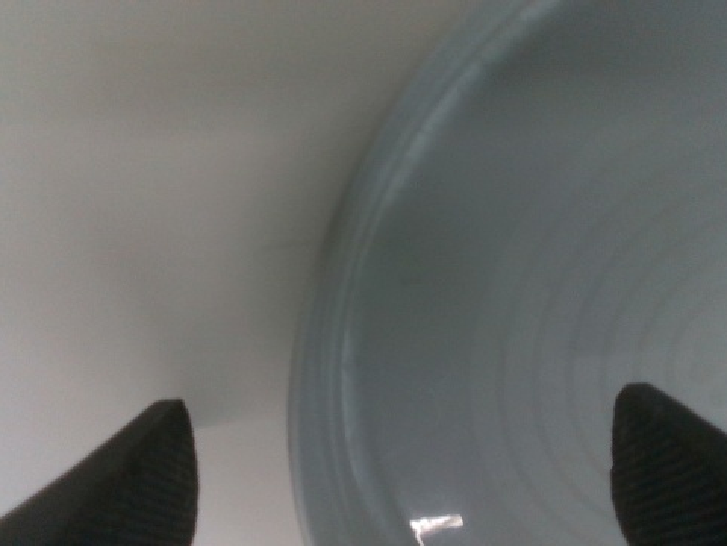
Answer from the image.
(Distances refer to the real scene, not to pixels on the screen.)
how far is it pixel 247,226 to pixel 91,475 About 4.8 cm
How far into the scene is pixel 91,475, counting from the camera? About 9.3 cm
Pixel 538,237 and pixel 648,423: which is further from the camera? Pixel 538,237
Could you estimate how far pixel 321,188 is from the camera? About 12.1 cm
From the camera, how far is pixel 605,205? About 12.6 cm
I need to know: is pixel 34,402 over 31 cm from the camera? Return a boolean. False
How far into the scene is pixel 247,226, counting from the camera? About 12.1 cm
